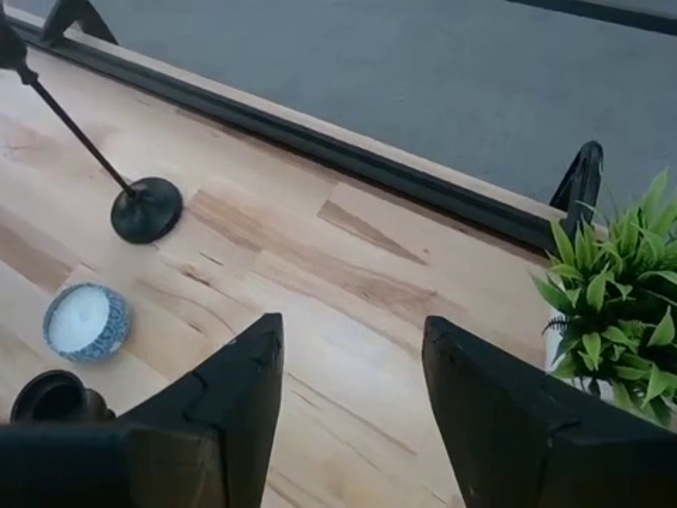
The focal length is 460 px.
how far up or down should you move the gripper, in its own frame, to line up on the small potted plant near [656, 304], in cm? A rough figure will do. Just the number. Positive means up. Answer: -4
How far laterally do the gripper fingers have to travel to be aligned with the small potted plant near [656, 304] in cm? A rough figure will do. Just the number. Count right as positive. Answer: +14
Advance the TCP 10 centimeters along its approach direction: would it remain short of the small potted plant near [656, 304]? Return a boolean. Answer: False
